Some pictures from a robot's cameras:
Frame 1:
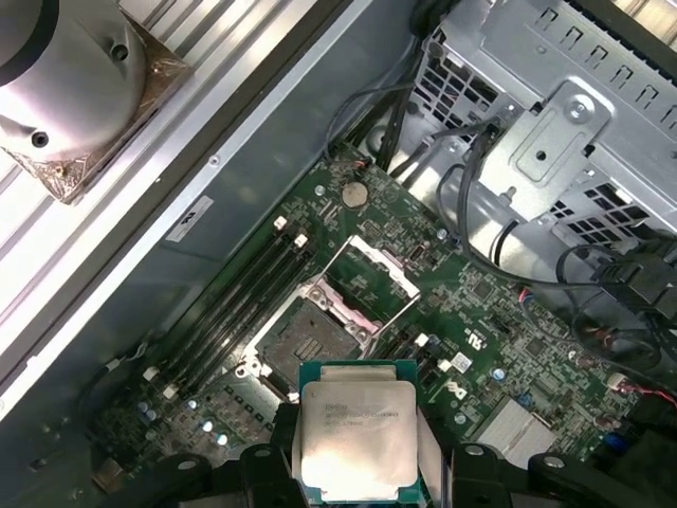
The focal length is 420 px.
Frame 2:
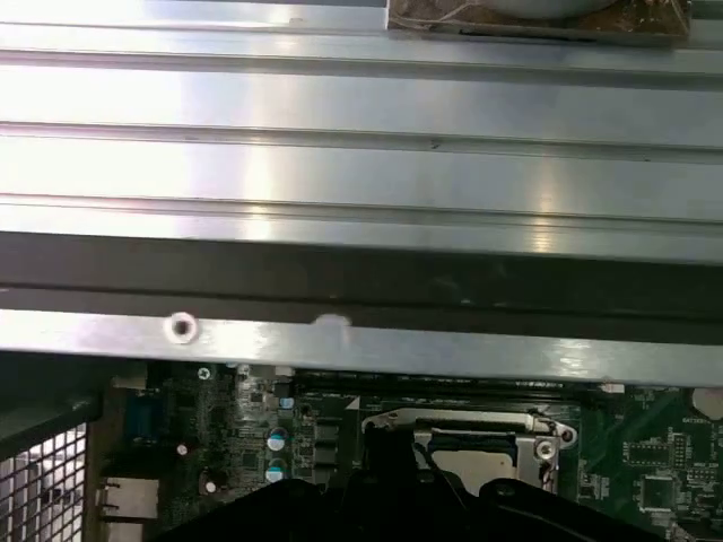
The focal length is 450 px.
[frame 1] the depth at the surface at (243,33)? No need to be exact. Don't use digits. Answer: Three hundred sixty-seven millimetres.
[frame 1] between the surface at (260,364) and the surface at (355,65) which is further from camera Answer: The surface at (260,364).
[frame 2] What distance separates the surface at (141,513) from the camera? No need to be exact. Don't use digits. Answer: One hundred eighty-eight millimetres.
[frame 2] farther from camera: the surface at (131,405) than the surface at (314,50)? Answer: No.
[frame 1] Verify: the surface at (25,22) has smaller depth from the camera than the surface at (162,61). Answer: Yes.
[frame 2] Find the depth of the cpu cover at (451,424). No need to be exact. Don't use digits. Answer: Two hundred thirteen millimetres.
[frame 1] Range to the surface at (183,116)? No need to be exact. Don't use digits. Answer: Three hundred sixty-one millimetres.
